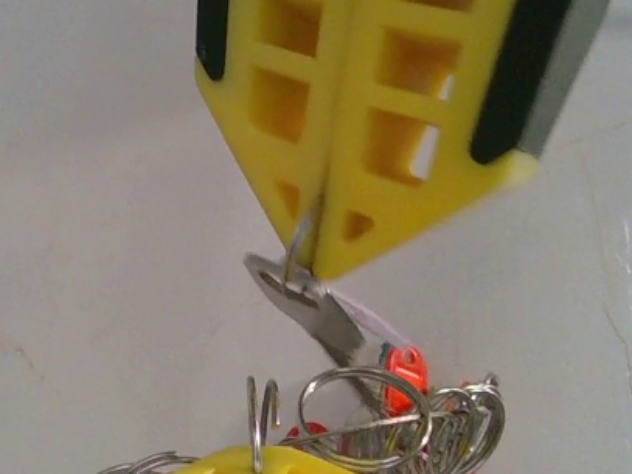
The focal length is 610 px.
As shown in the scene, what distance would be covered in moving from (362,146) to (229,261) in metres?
0.209

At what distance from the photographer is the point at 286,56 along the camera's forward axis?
0.293 ft

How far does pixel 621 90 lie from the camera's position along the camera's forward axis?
30.6cm

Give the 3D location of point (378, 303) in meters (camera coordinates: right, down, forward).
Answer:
(0.027, 0.030, 0.278)

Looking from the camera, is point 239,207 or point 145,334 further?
point 239,207

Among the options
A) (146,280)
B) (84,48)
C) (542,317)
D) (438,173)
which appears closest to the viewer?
(438,173)

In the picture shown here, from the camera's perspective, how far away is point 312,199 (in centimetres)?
9.7

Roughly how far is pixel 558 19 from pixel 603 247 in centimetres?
23.1

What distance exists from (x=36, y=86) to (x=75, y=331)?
0.494 feet

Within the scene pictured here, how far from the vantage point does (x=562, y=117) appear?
0.994 ft

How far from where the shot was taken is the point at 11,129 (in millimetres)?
329

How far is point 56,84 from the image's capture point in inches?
13.28

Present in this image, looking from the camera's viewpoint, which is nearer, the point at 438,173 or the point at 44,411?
the point at 438,173

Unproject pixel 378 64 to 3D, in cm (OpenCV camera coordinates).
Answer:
(0.8, -2.3, 8.3)

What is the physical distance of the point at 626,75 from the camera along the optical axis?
1.012 feet

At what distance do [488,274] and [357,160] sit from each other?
203 millimetres

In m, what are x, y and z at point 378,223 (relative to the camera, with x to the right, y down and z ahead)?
(0.009, -0.002, 0.093)

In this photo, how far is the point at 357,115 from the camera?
8.7 cm

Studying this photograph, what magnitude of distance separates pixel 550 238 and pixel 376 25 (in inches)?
8.85

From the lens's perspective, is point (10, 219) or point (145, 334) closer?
point (145, 334)

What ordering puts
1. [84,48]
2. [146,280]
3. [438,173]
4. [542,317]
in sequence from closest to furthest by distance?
[438,173] → [542,317] → [146,280] → [84,48]

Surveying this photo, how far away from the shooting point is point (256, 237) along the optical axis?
0.967 ft

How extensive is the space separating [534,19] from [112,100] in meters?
0.296
